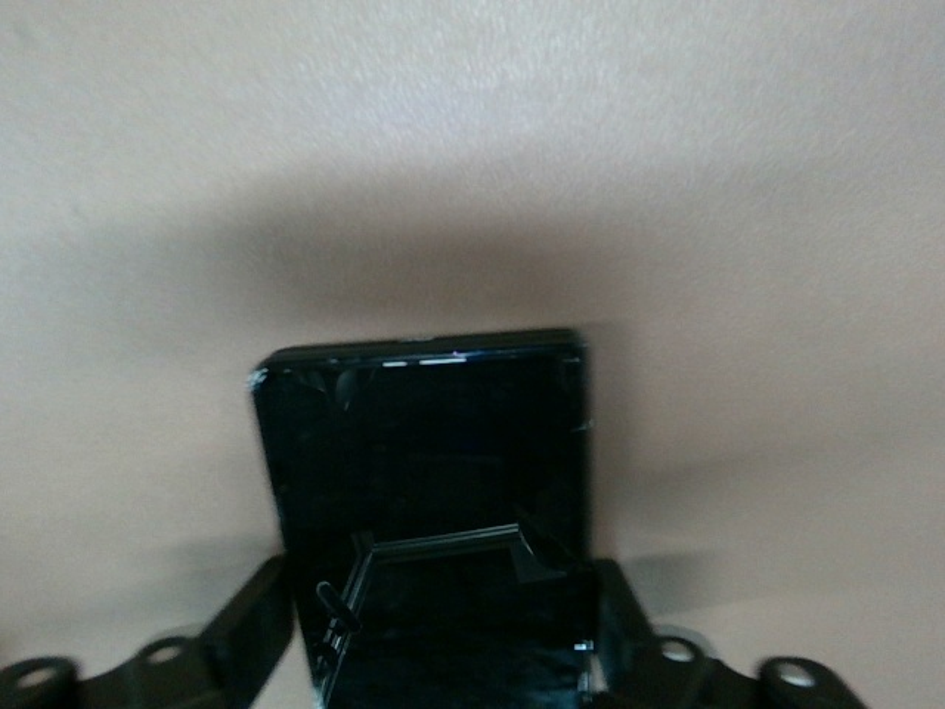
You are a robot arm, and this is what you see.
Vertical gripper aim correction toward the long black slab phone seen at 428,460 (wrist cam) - Up.
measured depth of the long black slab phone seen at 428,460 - 124 millimetres.
